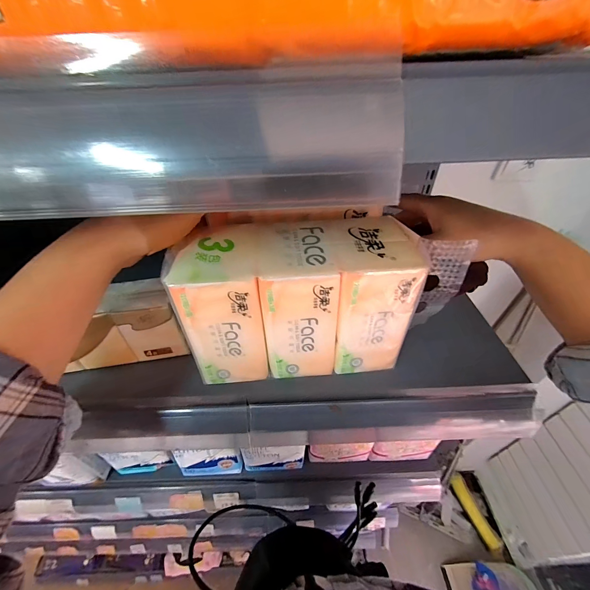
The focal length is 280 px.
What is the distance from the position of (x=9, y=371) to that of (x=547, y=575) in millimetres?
1803

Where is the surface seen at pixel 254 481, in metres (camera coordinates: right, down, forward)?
(-0.066, 0.308, 0.462)

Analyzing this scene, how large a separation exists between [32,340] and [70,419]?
0.298 feet

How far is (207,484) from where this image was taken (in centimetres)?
46.0

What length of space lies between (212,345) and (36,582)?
63.75 inches

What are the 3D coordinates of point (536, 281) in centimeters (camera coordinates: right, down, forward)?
(21.2, -1.2, 24.5)

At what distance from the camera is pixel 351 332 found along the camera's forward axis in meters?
0.248

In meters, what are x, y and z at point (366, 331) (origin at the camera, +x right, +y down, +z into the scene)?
(0.064, 0.033, 0.252)

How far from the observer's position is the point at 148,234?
0.208m

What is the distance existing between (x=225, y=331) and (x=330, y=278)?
101 millimetres

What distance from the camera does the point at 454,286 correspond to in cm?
27.2

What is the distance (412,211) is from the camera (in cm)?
29.2

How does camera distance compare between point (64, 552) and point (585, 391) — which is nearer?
point (585, 391)

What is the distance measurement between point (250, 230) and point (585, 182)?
74.6 centimetres

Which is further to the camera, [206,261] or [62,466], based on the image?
[62,466]

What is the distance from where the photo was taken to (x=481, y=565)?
1058 mm

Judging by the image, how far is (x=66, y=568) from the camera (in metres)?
1.010

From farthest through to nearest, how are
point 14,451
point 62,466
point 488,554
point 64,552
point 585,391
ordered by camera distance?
point 488,554 → point 64,552 → point 62,466 → point 585,391 → point 14,451

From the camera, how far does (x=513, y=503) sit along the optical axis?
1.123 meters

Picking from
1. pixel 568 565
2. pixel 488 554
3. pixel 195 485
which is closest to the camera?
pixel 195 485

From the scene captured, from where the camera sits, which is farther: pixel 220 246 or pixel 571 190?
pixel 571 190

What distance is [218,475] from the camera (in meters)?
0.459

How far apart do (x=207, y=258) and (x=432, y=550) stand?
1613 millimetres
